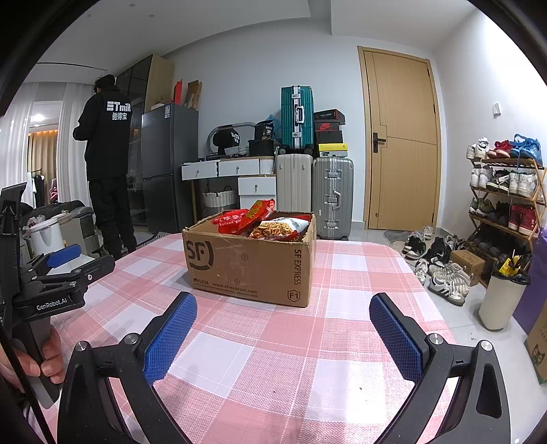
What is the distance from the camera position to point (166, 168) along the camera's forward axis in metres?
2.190

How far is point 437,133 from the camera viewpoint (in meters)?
2.022

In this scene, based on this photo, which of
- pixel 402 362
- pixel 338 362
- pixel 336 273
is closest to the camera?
pixel 402 362

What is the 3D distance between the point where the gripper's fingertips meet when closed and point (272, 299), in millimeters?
210

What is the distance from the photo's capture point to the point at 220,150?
97.83 inches

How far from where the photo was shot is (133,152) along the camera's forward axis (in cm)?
235.3

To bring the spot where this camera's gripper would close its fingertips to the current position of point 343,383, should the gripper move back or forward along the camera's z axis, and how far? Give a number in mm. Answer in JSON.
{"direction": "forward", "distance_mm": 44}

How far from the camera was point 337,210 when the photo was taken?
2021 millimetres

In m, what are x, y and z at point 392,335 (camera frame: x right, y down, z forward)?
(0.050, 0.046, 0.078)

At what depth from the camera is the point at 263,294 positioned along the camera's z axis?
0.328m

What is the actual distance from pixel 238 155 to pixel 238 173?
0.833 feet

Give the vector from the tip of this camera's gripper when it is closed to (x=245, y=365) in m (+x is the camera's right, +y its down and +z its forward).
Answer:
(-0.045, 0.114, 0.076)

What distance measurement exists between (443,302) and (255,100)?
9.362 ft

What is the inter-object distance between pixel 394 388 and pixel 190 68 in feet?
12.252

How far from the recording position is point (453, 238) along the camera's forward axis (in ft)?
5.679

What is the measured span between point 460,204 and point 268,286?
280.6cm

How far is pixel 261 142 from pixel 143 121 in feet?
5.738

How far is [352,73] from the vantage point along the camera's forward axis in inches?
76.41

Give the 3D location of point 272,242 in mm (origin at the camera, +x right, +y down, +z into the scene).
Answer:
(-15, 11, 296)

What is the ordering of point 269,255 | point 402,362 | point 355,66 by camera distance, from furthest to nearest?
point 355,66 > point 269,255 > point 402,362

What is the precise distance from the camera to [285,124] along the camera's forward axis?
187.9 cm

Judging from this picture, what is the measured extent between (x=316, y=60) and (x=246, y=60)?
0.945m

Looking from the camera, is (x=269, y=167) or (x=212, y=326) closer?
(x=212, y=326)

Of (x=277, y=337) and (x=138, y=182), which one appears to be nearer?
(x=277, y=337)

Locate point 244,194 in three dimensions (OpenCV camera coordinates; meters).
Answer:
(-0.406, -0.423, 2.175)

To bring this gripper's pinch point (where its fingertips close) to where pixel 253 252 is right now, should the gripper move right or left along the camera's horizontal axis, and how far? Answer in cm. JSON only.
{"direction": "left", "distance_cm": 4.6}

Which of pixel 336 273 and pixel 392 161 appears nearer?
pixel 336 273
